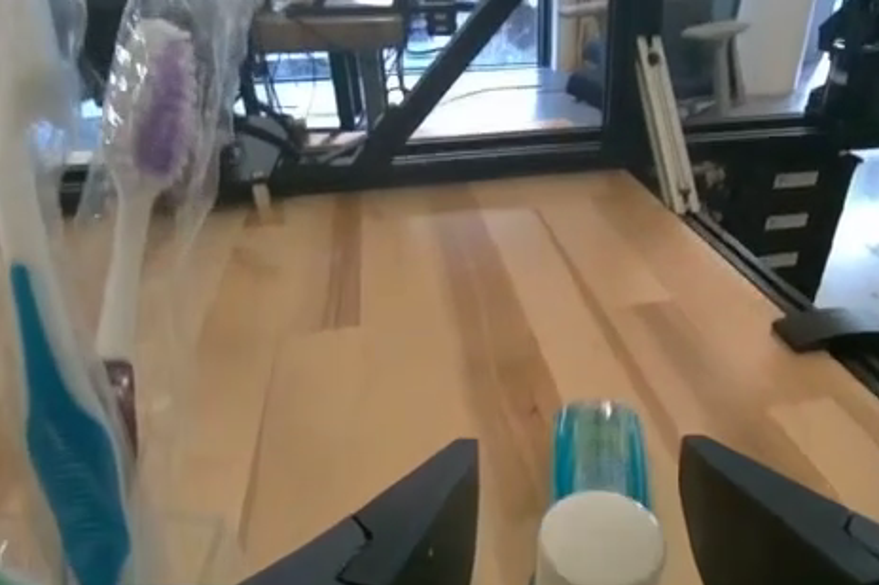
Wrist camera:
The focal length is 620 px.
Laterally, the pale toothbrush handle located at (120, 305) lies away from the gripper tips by 92 millimetres to the left.
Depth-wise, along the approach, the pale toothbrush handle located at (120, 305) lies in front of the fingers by 21 millimetres.
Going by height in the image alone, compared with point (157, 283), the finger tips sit lower.
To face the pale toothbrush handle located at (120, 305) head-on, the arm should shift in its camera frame up.
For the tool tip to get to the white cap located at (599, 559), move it 2 millimetres to the right, 16 millimetres down and 9 millimetres back.
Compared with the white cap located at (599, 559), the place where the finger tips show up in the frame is higher.
